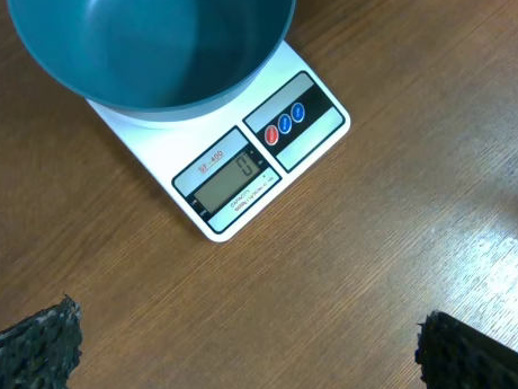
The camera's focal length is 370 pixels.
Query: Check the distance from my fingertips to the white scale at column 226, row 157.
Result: roughly 203 mm
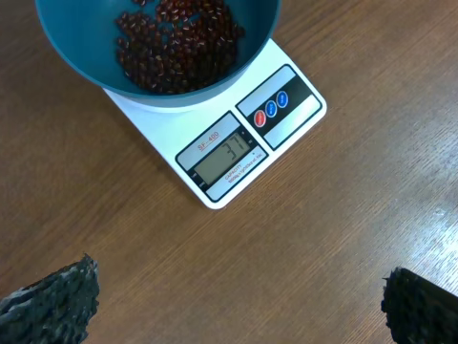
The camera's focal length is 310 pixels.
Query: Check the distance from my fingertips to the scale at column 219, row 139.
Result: roughly 202 mm
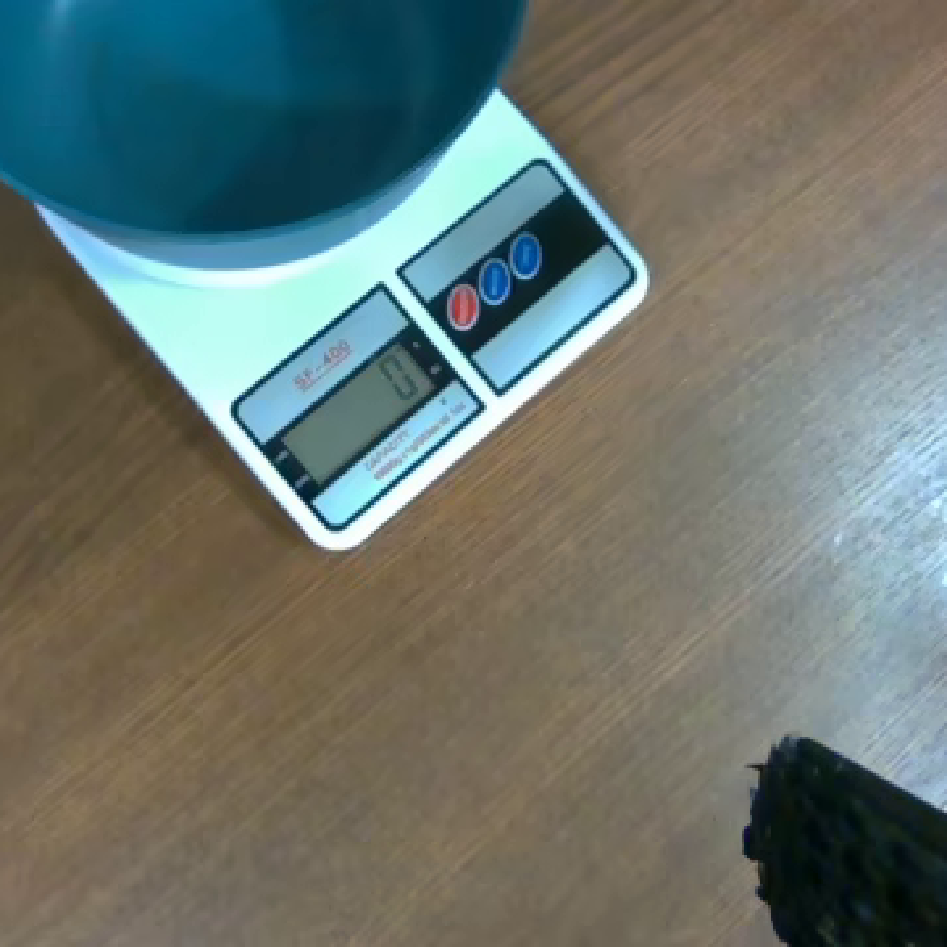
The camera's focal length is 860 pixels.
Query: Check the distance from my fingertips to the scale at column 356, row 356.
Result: roughly 208 mm
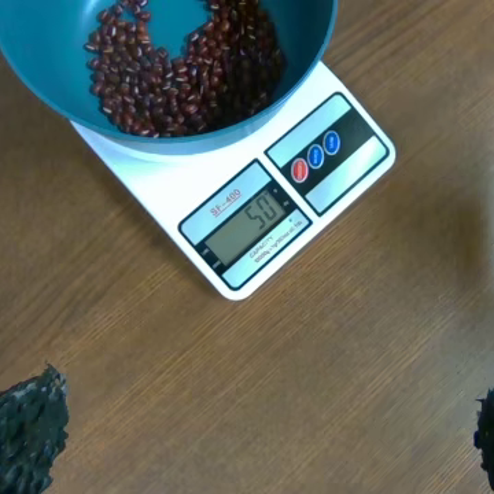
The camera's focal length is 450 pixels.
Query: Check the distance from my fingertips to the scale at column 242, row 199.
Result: roughly 203 mm
